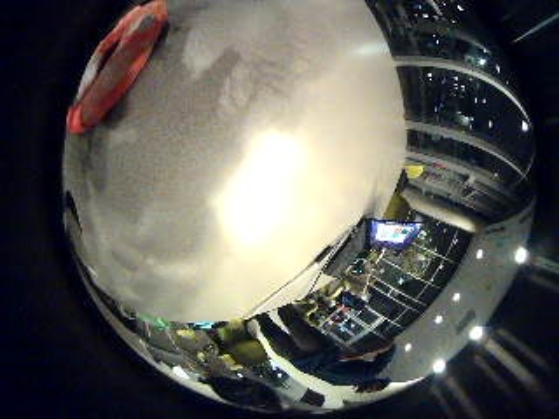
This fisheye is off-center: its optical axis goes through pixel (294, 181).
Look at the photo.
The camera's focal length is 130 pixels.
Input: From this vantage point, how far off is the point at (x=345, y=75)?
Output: 18.8cm
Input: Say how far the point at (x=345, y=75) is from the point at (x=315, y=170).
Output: 17.5cm
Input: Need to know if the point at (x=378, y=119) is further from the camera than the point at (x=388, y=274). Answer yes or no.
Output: no
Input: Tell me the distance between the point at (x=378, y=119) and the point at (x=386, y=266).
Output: 623.3cm
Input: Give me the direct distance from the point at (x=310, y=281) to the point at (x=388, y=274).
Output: 614.7cm
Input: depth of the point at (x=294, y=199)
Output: 19.7cm
